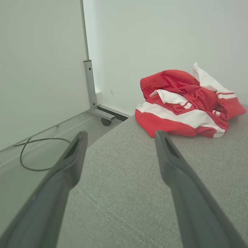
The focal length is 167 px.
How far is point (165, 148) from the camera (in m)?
0.098
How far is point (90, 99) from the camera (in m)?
1.021
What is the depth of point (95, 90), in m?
1.072
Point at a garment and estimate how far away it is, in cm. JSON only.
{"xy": [187, 110], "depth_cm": 35.6}
